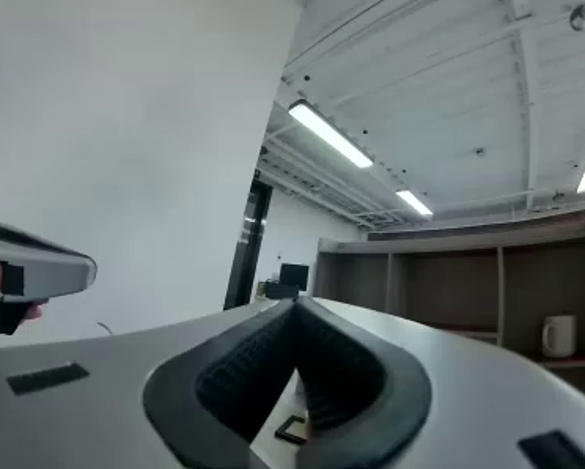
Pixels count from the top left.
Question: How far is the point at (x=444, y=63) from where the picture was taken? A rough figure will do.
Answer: Approximately 1382 millimeters.

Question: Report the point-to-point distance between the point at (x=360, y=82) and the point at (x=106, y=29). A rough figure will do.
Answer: Approximately 1962 millimeters.

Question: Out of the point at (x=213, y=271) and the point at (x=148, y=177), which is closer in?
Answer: The point at (x=148, y=177).

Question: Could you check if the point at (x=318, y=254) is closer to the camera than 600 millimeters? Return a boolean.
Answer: False

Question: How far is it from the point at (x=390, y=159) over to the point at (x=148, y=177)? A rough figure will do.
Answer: Approximately 3043 millimeters.

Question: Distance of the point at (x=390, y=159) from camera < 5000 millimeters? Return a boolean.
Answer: True

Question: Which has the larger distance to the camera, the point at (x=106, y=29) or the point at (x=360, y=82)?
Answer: The point at (x=360, y=82).

